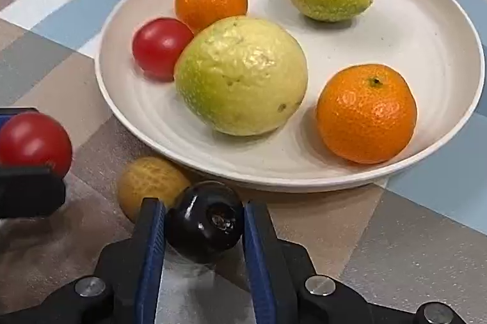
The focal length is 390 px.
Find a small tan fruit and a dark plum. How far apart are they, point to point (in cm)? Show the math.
Small tan fruit: pixel (148, 183), depth ≈ 13.6 cm
Dark plum: pixel (204, 221), depth ≈ 11.8 cm
Gap in the image plane ≈ 2.1 cm
Depth gap = 13.6 - 11.8 = 1.8 cm
Total distance = sqrt(gap in the image plane^2 + depth gap^2) = sqrt(2.1^2 + 1.8^2) = 2.8 cm
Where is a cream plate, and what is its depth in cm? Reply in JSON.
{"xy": [427, 32], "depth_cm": 19.6}
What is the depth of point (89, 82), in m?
0.220
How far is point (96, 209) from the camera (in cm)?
16.1
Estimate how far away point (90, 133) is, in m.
0.193
